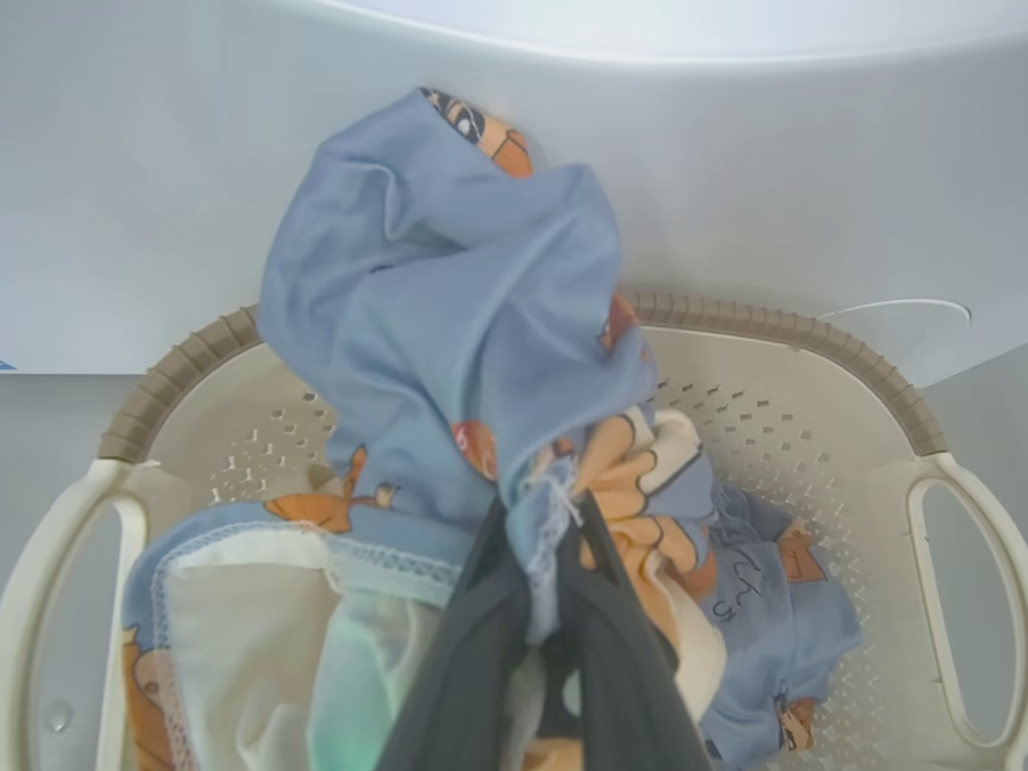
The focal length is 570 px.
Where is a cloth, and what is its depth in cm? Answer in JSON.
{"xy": [781, 611], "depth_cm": 22.0}
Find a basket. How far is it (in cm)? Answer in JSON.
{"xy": [816, 425], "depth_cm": 24.3}
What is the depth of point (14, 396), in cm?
28.6
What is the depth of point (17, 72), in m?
0.10
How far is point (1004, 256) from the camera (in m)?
0.20
